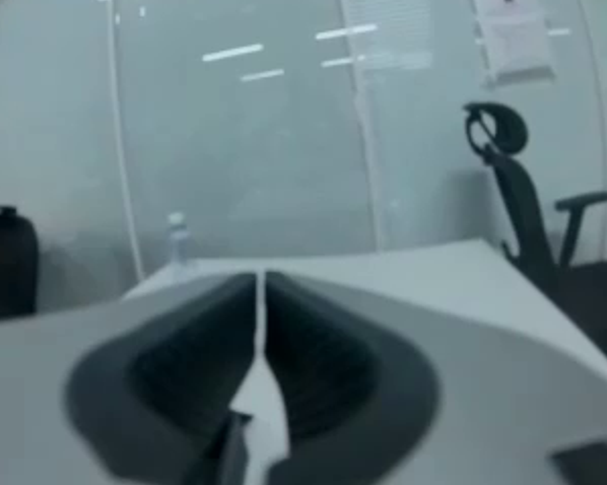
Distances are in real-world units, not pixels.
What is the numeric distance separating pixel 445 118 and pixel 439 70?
0.19m

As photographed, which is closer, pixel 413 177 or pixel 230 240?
pixel 413 177

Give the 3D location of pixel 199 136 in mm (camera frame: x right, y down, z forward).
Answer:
(-423, -415, 1143)

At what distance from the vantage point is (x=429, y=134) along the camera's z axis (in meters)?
1.07

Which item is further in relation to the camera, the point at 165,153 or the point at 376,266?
the point at 165,153

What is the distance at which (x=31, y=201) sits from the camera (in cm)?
137.9

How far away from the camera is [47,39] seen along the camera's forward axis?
103.6 centimetres

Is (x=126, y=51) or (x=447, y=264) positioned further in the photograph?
(x=126, y=51)

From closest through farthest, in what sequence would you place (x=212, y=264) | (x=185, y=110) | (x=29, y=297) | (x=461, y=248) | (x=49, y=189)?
(x=29, y=297) < (x=461, y=248) < (x=212, y=264) < (x=185, y=110) < (x=49, y=189)

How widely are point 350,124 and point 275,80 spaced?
339 mm

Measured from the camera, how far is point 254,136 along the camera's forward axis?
3.688ft

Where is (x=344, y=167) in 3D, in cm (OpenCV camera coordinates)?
(15.8, -27.5, 113.5)

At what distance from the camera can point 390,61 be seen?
0.98 metres

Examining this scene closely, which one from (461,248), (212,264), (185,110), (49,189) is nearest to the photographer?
(461,248)

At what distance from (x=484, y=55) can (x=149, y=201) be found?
5.027 feet

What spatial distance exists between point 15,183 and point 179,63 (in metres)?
1.34

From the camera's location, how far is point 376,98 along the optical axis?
40.82 inches

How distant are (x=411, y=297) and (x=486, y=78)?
887 millimetres

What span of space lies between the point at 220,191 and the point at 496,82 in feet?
3.88

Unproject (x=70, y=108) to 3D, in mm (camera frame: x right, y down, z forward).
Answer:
(-1180, -591, 1157)

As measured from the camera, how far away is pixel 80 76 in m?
1.09

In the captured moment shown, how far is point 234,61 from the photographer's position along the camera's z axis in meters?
1.02

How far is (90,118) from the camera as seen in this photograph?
1164 millimetres
